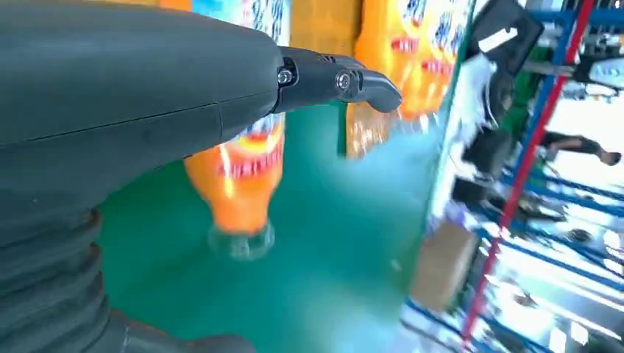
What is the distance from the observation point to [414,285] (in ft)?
3.224

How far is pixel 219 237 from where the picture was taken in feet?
1.094

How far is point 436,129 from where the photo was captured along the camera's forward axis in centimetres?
76.6

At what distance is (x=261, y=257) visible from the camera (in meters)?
0.396

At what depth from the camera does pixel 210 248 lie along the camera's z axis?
12.92 inches
